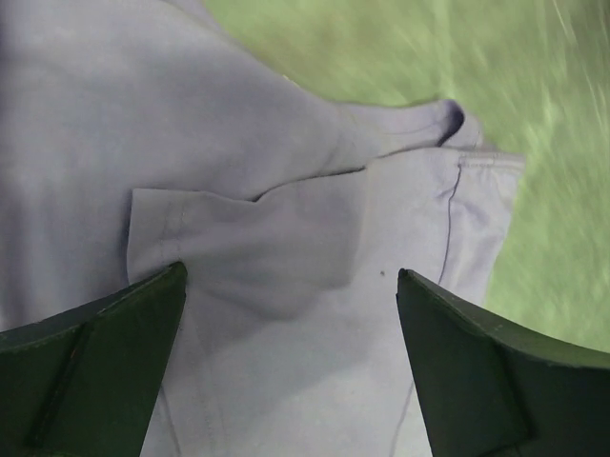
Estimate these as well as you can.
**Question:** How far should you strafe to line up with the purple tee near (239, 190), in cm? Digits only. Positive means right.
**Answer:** -2.3

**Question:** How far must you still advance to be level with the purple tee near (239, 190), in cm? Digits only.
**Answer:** 3.7

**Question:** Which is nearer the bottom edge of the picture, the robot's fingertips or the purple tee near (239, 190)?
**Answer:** the robot's fingertips

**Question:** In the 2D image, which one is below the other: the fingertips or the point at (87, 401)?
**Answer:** the point at (87, 401)

